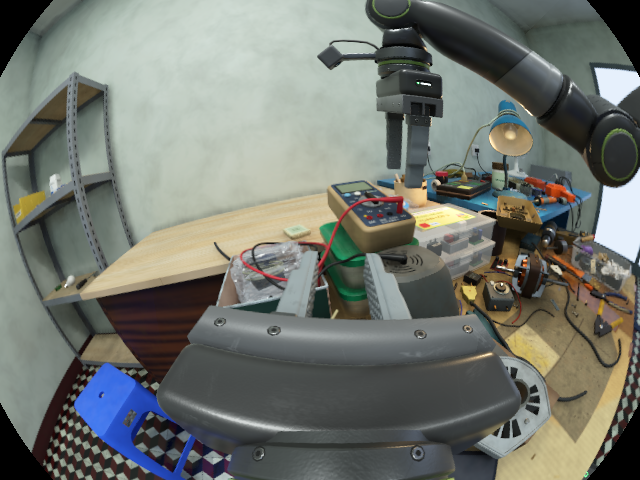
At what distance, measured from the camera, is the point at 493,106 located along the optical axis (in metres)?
1.108

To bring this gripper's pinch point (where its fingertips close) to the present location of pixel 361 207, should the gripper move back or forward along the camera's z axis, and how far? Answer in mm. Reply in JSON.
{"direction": "forward", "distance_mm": 155}

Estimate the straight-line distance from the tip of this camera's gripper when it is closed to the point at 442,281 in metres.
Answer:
0.141

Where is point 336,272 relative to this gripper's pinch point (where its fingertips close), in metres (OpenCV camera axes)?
(0.012, 0.038, 0.209)

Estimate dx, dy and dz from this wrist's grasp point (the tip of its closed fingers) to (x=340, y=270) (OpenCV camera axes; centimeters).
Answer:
(1.4, 2.7, 15.4)

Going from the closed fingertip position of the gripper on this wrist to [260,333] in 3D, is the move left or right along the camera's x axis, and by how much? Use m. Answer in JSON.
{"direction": "left", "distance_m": 0.036}

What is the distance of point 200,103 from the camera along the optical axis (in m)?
0.752

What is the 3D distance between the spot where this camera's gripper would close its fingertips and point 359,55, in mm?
230

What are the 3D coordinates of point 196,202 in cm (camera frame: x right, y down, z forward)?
(-59.1, -17.9, 90.9)

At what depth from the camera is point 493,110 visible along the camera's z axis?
112.1 centimetres

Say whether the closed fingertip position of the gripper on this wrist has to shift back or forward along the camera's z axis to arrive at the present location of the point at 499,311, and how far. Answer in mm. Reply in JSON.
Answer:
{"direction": "forward", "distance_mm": 103}

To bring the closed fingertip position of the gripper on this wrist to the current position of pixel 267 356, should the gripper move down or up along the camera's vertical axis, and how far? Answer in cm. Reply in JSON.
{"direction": "down", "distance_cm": 1.7}

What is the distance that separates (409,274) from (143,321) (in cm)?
67.8

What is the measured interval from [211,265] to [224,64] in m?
0.947

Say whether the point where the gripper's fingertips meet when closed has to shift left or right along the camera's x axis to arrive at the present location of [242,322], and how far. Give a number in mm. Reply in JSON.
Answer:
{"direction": "left", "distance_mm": 44}

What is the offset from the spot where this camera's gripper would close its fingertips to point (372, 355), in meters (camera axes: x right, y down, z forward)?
(0.000, 0.017, -0.104)

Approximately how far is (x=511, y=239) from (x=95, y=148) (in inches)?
73.12

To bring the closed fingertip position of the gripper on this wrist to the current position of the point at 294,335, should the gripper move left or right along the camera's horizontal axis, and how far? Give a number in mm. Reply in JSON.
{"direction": "left", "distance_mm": 24}

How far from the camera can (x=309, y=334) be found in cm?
6.7

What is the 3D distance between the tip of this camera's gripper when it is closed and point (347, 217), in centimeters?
16.4
